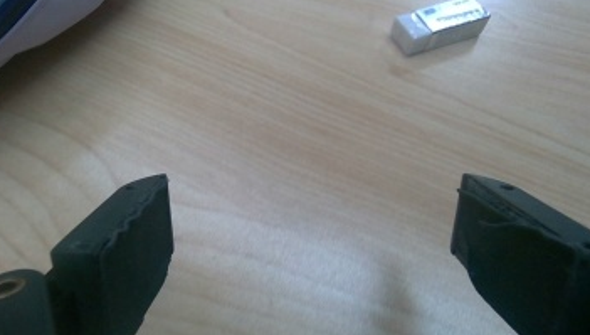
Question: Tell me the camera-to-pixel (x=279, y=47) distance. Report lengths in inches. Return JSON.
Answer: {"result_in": 7.0}

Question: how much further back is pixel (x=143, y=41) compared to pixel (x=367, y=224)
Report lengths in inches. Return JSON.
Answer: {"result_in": 1.7}

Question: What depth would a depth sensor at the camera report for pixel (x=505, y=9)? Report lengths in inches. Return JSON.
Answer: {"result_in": 7.8}

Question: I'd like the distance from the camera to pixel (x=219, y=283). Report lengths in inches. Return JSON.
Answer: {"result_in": 4.8}

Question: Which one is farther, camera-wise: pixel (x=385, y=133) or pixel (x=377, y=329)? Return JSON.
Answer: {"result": "pixel (x=385, y=133)"}

